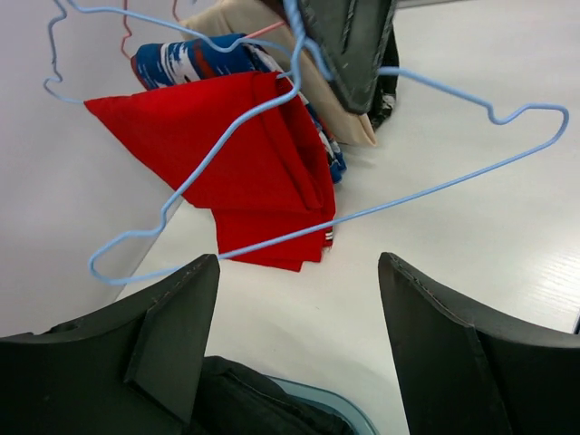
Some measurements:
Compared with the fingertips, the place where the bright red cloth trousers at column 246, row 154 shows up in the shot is higher.
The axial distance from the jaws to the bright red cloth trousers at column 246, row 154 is 9.8 inches.
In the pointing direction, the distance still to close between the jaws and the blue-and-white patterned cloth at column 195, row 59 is 13.4 inches.
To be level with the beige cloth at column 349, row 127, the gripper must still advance 14.5 inches.
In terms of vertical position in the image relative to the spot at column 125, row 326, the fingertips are further up.
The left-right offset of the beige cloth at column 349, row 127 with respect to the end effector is 3.1 inches to the right.
